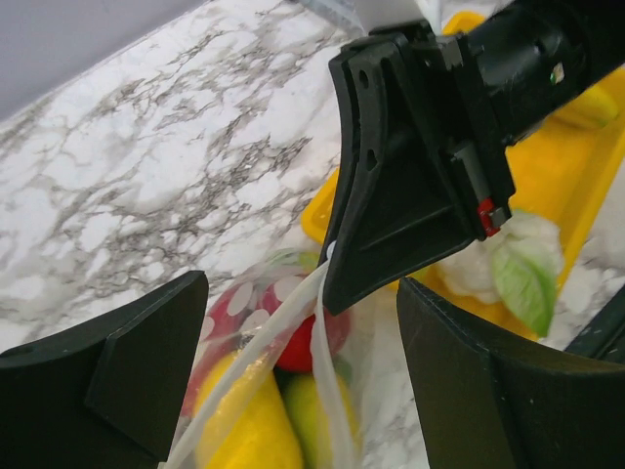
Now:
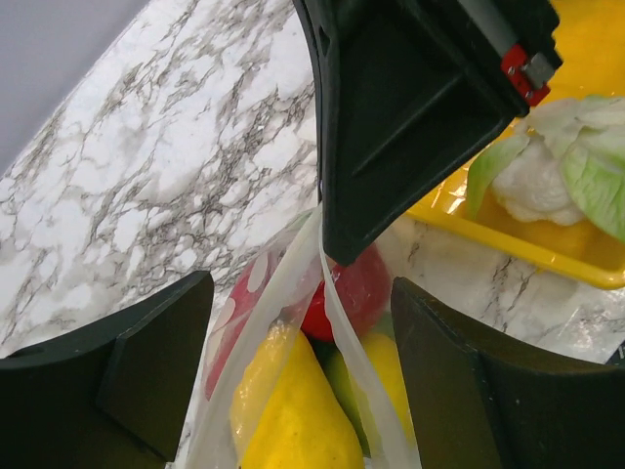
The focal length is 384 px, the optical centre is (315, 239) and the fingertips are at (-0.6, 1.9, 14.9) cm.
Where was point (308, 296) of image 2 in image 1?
[290, 333]
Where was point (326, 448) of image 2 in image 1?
[276, 457]
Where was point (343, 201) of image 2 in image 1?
[347, 268]
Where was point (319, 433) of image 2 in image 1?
[272, 443]
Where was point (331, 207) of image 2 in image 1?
[338, 271]
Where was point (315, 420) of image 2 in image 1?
[270, 433]
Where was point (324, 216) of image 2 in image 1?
[328, 275]
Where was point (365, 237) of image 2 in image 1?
[354, 297]
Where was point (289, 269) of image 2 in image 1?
[287, 308]
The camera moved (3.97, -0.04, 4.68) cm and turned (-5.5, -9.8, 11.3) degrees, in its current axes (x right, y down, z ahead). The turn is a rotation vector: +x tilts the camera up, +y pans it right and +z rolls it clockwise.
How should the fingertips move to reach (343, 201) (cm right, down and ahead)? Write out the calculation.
Same point in image 1: (347, 268)
Lens distortion: small
Corrected for the turn = (347, 268) rotated by (5.5, 9.8, -11.3) degrees = (416, 218)
Shift in x = 416 - 343 = 73 px
Pixels from centre = 416 - 315 = 101 px
Depth = (focal length × move right - pixels from centre × move ahead) / shift = (384 × 3.97 - 101 × 4.68) / 73 = (1524.48 - 472.68) / 73 = 1051.8 / 73 = 14.4 cm
Right of the camera = (x - centre x) × depth / focal length = (343 - 315) × 14.4 / 384 = 1.1 cm
Down from the camera = (y - centre y) × depth / focal length = (201 - 239) × 14.4 / 384 = -1.4 cm
Offset = (right, down, depth) - fingertips = (1.1, -1.4, 14.4) - (-0.6, 1.9, 14.9) = (1.7, -3.3, -0.5) cm
If I closed now, would that point be between the fingertips? no
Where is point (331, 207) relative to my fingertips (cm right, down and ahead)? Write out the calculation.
Same point in image 1: (338, 271)
Lens distortion: small
Corrected for the turn = (338, 271) rotated by (5.5, 9.8, -11.3) degrees = (407, 223)
Shift in x = 407 - 331 = 76 px
Pixels from centre = 407 - 315 = 92 px
Depth = (focal length × move right - pixels from centre × move ahead) / shift = (384 × 3.97 - 92 × 4.68) / 76 = (1524.48 - 430.56) / 76 = 1093.92 / 76 = 14.4 cm
Right of the camera = (x - centre x) × depth / focal length = (331 - 315) × 14.4 / 384 = 0.6 cm
Down from the camera = (y - centre y) × depth / focal length = (207 - 239) × 14.4 / 384 = -1.2 cm
Offset = (right, down, depth) - fingertips = (0.6, -1.2, 14.4) - (-0.6, 1.9, 14.9) = (1.2, -3.1, -0.5) cm
If I closed now, would that point be between the fingertips? no
